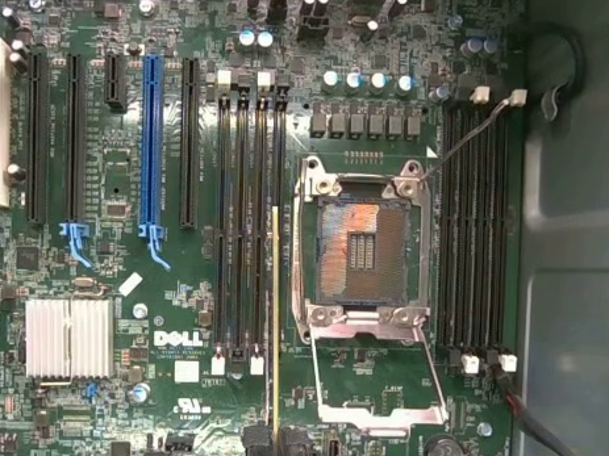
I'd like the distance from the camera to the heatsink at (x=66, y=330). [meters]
The distance between the lens and the heatsink at (x=66, y=330) is 0.279 meters.
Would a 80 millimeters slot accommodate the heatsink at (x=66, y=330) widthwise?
Yes.
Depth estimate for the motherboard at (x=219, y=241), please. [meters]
The motherboard at (x=219, y=241) appears at a camera distance of 0.285 meters.
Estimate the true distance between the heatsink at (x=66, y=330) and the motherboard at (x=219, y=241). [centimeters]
The actual distance between the heatsink at (x=66, y=330) and the motherboard at (x=219, y=241) is close to 9.6 centimeters.
